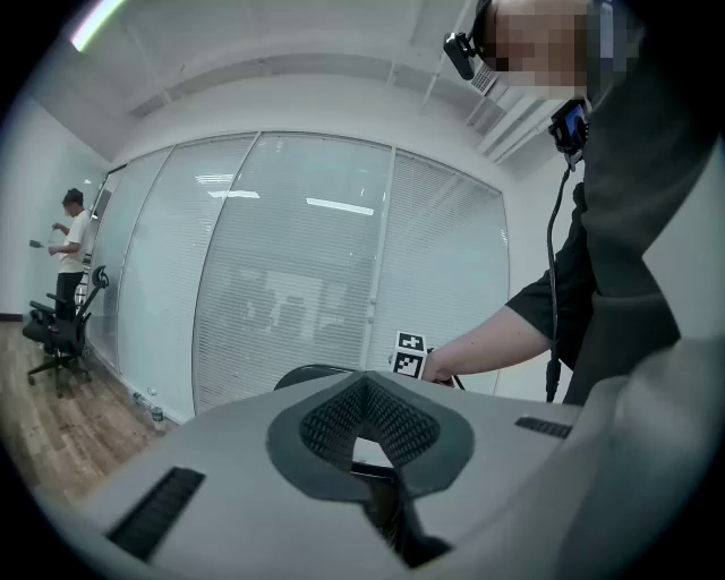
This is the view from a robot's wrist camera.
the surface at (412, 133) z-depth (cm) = 117.4
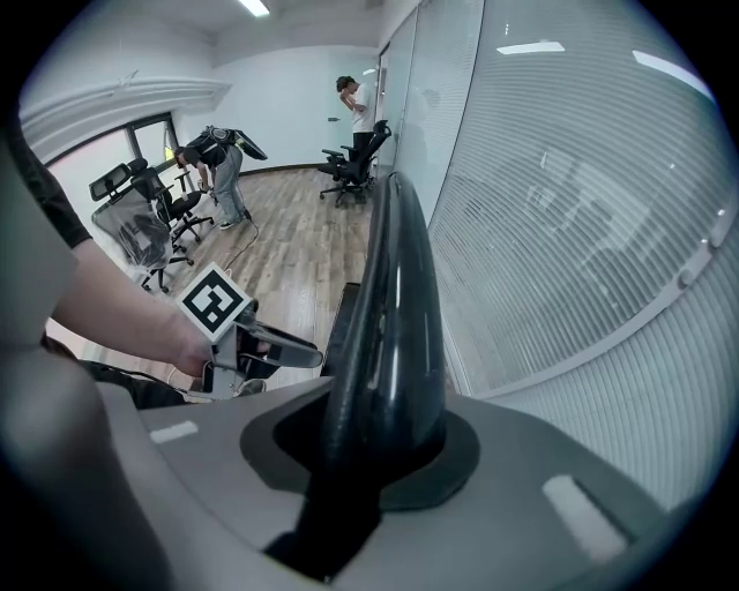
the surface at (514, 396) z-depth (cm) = 55.8
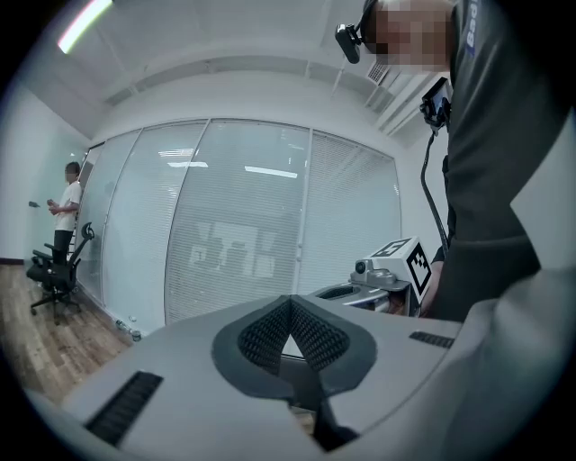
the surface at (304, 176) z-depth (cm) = 118.7
